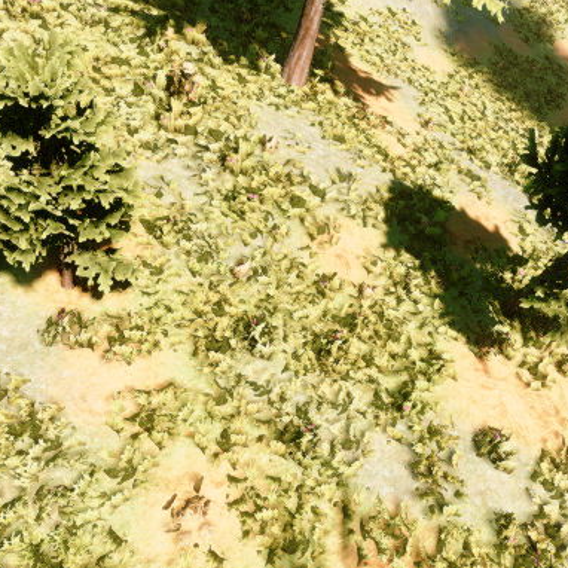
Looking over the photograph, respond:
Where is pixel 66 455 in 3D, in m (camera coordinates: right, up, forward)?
(-2.49, -2.01, 5.84)

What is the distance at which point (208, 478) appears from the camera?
6.14 meters

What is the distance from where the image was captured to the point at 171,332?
7171 millimetres

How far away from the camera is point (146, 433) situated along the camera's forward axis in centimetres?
621

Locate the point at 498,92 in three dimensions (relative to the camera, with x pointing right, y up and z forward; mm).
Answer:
(8013, 7079, 16961)

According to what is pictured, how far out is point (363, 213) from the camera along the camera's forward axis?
9.36 m

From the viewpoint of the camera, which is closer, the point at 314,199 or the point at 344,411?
the point at 344,411

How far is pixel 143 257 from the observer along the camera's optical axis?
773cm

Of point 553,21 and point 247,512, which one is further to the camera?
point 553,21

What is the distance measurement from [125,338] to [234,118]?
17.8 feet

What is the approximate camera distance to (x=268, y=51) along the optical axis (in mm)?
12141

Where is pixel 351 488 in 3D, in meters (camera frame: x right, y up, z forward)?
(0.96, -2.84, 6.47)

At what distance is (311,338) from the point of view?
7.65 meters

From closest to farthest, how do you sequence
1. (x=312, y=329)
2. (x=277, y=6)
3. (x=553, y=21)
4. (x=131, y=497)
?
1. (x=131, y=497)
2. (x=312, y=329)
3. (x=277, y=6)
4. (x=553, y=21)

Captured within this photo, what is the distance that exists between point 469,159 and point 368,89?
3.40 meters

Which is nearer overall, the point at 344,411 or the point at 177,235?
the point at 344,411

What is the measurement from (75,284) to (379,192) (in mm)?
6047

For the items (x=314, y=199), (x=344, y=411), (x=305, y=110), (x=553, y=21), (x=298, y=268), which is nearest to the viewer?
(x=344, y=411)

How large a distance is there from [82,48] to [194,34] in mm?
2371

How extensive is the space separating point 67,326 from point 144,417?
1.58m

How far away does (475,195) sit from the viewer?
1114 centimetres

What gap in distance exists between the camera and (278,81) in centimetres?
1148

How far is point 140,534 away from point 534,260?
9.03 m
